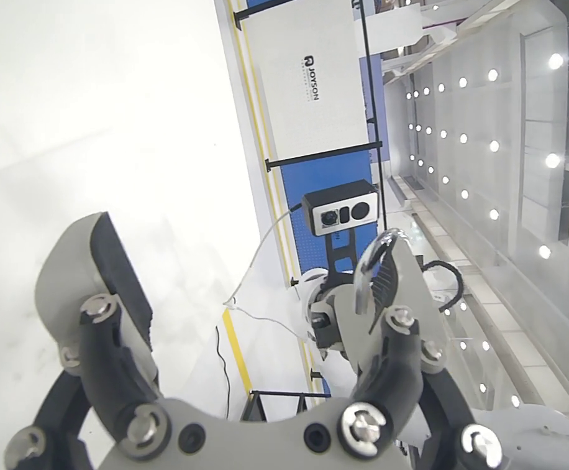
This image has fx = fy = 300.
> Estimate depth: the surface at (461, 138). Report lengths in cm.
The surface at (461, 138) sits about 659.3 cm away.
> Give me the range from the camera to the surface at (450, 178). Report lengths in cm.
708.7 cm.
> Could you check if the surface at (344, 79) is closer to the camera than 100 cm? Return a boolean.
False
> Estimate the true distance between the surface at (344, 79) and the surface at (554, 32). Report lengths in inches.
roughly 156.5 in
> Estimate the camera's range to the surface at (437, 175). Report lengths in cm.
Close to 731.7 cm.
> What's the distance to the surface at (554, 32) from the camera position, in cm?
406.1 cm from the camera.
